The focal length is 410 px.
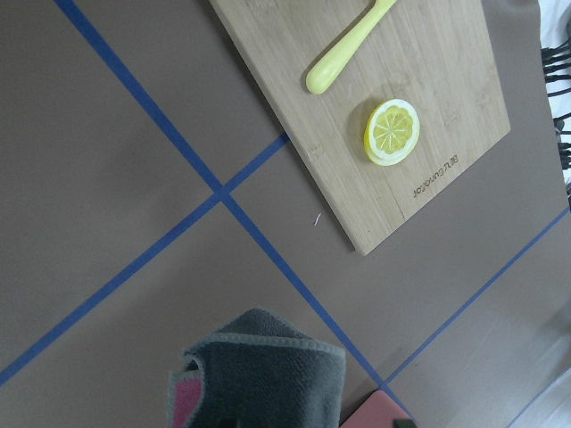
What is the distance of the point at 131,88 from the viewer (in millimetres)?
322

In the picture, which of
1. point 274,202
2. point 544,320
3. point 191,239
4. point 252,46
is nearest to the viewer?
point 252,46

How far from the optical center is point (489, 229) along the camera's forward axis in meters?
0.577

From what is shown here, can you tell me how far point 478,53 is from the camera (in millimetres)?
442

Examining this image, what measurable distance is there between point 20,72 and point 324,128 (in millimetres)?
245

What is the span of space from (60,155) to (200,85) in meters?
0.122

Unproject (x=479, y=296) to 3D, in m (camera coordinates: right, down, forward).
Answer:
(0.292, 0.121, 0.625)

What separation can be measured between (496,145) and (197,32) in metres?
0.392

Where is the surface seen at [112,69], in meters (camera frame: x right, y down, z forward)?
(-0.130, -0.111, 0.312)

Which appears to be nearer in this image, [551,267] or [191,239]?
[191,239]

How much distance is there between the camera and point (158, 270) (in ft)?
1.262

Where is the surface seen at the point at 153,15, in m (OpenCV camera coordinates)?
(-0.100, -0.151, 0.311)

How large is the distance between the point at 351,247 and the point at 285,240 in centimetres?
8.8

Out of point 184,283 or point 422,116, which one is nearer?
point 184,283

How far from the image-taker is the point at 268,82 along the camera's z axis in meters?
0.354

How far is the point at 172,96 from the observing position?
1.106 feet

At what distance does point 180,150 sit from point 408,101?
23.3cm

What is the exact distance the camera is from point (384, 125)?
39.7 cm

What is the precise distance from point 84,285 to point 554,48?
0.679m

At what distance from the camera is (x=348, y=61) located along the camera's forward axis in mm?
371

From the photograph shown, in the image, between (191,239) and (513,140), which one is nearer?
(191,239)

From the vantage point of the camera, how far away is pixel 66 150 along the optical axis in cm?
31.7

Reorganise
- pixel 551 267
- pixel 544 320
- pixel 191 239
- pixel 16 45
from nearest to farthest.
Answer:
pixel 16 45 < pixel 191 239 < pixel 551 267 < pixel 544 320
